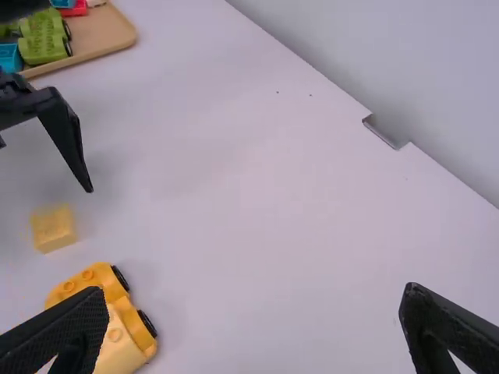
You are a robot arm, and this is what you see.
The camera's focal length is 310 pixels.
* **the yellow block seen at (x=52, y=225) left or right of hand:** left
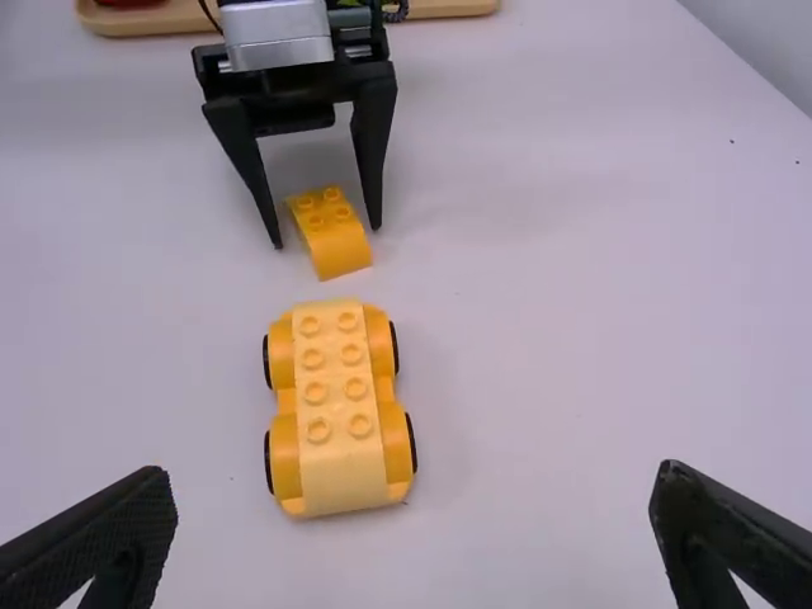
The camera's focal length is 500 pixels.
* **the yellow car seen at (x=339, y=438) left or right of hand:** left
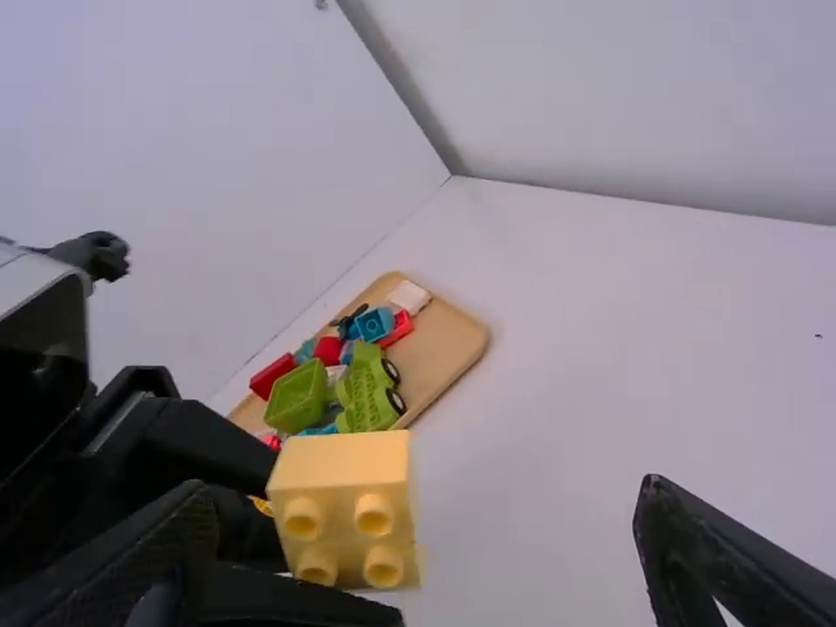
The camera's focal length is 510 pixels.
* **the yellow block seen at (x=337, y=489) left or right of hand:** left
